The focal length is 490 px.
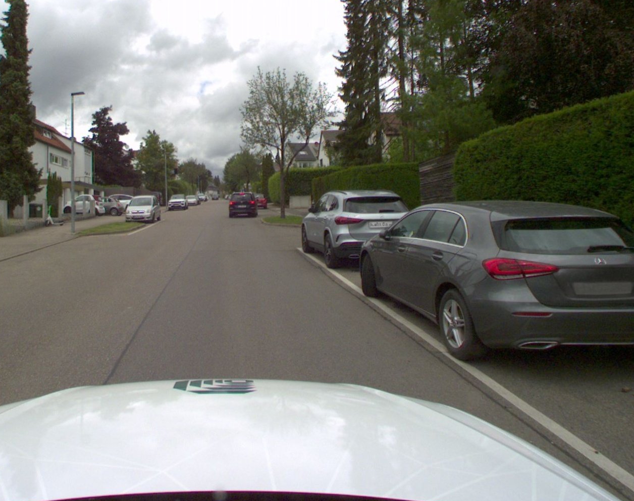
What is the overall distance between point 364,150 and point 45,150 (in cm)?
3355

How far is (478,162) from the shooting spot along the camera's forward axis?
1150cm

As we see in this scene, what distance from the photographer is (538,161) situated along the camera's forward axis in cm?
937

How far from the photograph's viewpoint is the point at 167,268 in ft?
32.4

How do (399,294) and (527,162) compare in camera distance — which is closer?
(399,294)

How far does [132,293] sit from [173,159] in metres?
63.2

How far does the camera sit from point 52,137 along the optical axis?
47432 millimetres

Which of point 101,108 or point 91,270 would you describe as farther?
point 101,108

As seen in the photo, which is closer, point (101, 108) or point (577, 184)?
point (577, 184)

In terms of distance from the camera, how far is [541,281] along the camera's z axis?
456cm

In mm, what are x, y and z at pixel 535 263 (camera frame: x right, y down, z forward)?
(1724, 80, 4575)

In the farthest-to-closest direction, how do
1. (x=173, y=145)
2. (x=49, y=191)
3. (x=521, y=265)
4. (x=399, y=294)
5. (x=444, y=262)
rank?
(x=173, y=145), (x=49, y=191), (x=399, y=294), (x=444, y=262), (x=521, y=265)

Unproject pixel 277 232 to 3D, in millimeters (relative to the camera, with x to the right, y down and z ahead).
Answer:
(-1633, -722, 19402)

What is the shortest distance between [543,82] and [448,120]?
6.45m

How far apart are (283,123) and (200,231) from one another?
638 centimetres

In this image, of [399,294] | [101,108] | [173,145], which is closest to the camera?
[399,294]

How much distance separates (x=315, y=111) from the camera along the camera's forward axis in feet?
77.7

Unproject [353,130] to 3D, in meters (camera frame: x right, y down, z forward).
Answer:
(1.82, -6.57, 27.58)

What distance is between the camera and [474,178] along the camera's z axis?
11.6 metres

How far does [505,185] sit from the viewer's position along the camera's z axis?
10507 mm

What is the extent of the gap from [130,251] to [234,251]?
9.57 ft

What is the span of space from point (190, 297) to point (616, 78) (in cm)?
2004

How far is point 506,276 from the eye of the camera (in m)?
4.62
